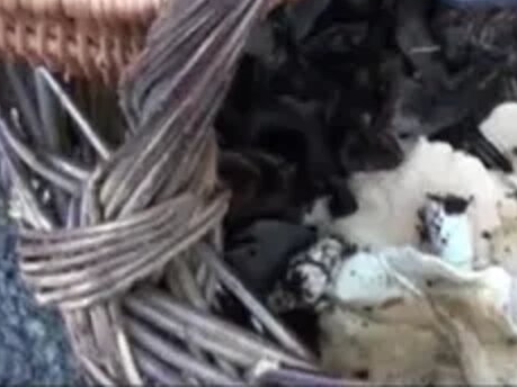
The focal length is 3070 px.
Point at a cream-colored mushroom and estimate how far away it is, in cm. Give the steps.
Position in the image: (413, 191)
Endpoints: (331, 224), (514, 192)
Apparent span = √((514 - 331)² + (224 - 192)²) = 186 px
Actual span ≈ 7.2 cm
Depth = focal length × actual span / apparent span = 3070 × 7.2 / 186 = 118.8 cm
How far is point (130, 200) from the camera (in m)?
1.057
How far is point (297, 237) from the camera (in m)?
1.174
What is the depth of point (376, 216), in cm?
119.3
